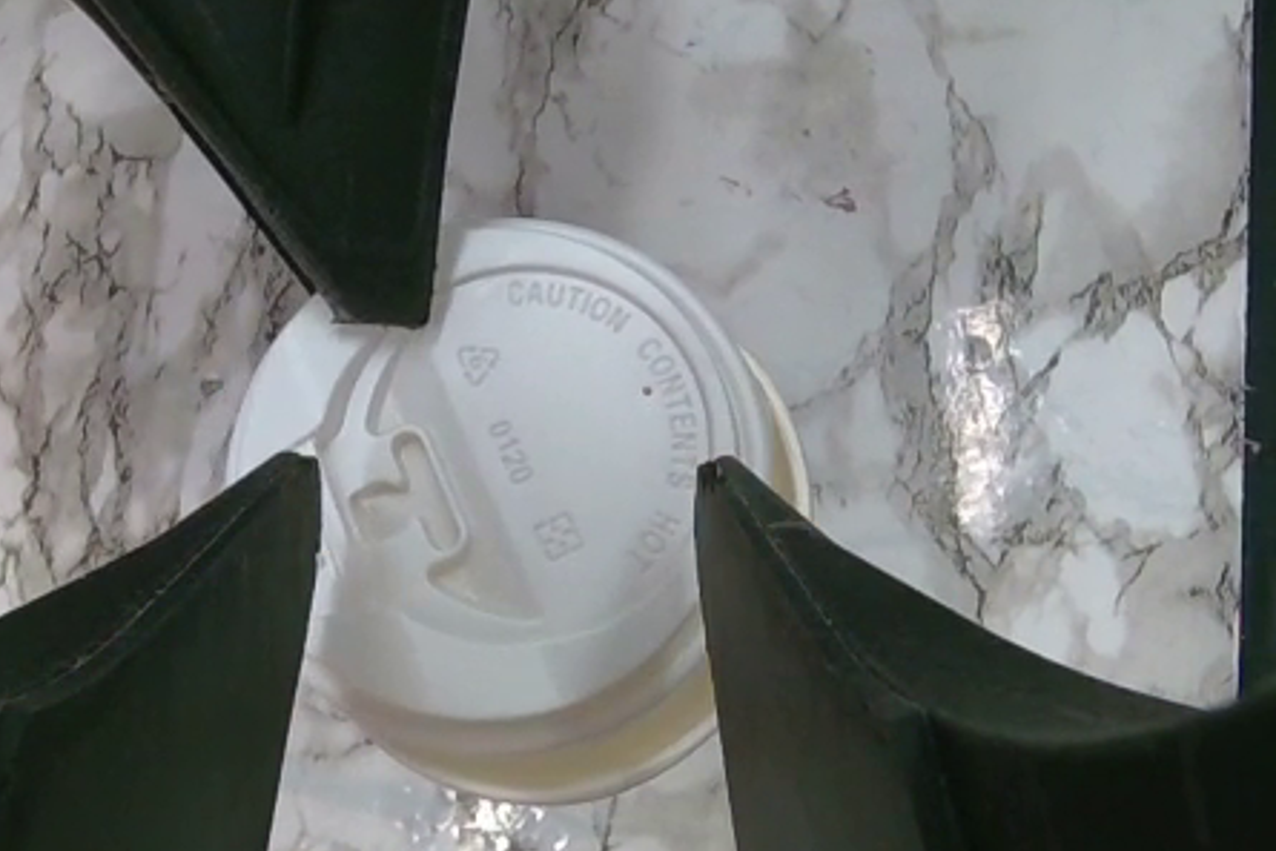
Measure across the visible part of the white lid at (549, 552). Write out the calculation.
True span ≈ 7.2 cm
Endpoints: (436, 299), (625, 720)
Span in pixels = √((625 − 436)² + (720 − 299)²) = 461 px
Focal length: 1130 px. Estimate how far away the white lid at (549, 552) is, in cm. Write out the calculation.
Depth = focal length × true span ÷ span in pixels = 1130 × 7.2 ÷ 461 = 17.6 cm
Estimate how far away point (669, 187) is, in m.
0.32
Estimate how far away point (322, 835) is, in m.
0.28
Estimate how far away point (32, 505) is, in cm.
31.0
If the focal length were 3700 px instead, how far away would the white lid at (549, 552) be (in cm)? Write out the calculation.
Depth = focal length × true span ÷ span in pixels = 3700 × 7.2 ÷ 461 = 57.8 cm
